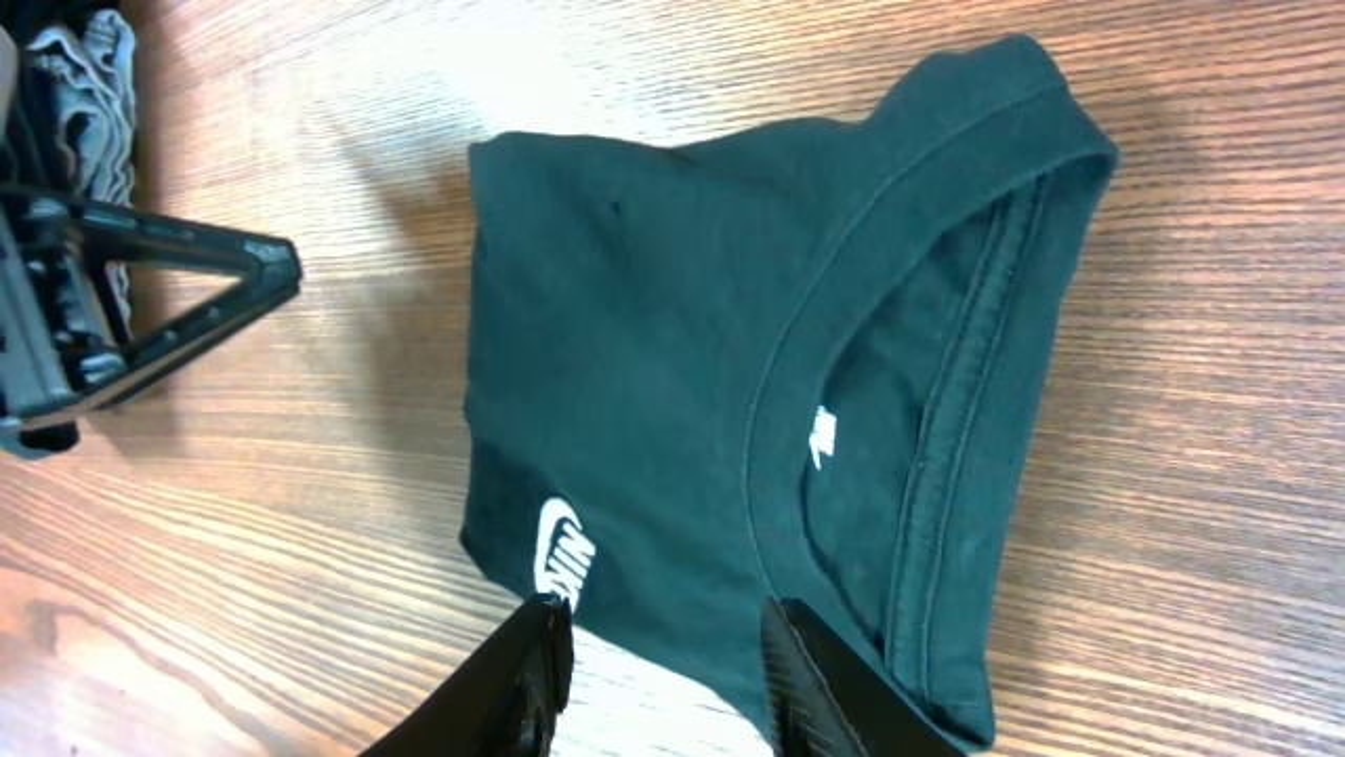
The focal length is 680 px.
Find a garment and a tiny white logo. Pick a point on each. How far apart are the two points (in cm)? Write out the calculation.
Garment: pixel (791, 274), depth ≈ 19.7 cm
Tiny white logo: pixel (562, 560), depth ≈ 25.7 cm
Gap across the image ≈ 12.4 cm
Depth gap = 25.7 − 19.7 = 6.0 cm
Total distance = √(gap across the image² + depth gap²) = √(12.4² + 6.0²) = 13.8 cm
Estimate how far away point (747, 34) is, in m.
0.212
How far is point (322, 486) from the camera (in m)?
0.331
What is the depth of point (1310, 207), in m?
0.155
